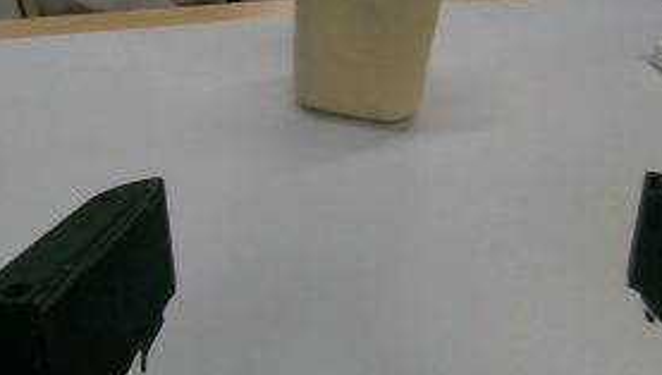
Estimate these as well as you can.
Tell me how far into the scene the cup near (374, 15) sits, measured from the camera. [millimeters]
282 millimeters.
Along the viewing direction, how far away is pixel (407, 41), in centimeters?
28.9 centimeters.
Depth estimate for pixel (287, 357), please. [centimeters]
20.0 centimeters.
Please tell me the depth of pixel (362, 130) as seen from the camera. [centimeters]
33.0 centimeters.
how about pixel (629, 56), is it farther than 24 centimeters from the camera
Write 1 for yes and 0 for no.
1
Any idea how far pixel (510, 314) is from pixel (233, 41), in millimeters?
304 millimeters.
